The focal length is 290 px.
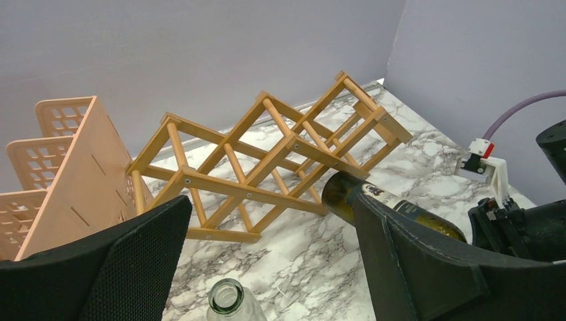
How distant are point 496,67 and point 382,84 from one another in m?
0.348

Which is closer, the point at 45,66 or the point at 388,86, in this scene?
the point at 45,66

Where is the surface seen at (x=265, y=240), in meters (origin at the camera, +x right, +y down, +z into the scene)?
(-0.039, 0.146, 0.553)

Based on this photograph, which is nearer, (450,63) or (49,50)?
(49,50)

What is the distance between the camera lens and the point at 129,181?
0.476 metres

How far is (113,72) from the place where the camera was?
542 mm

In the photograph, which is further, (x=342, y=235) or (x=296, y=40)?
(x=296, y=40)

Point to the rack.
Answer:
(267, 147)

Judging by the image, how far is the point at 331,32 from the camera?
72.3 centimetres

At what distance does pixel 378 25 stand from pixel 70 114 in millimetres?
740

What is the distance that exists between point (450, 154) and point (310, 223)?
409 mm

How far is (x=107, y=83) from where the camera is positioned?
551 mm

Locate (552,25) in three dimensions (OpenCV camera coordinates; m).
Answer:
(0.494, -0.255, 0.531)

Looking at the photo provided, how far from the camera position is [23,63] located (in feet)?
1.541

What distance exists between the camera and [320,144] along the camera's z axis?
44.1 centimetres

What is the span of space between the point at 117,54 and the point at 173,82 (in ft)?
0.380

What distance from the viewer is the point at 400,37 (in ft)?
2.742

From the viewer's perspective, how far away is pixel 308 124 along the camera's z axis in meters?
0.488
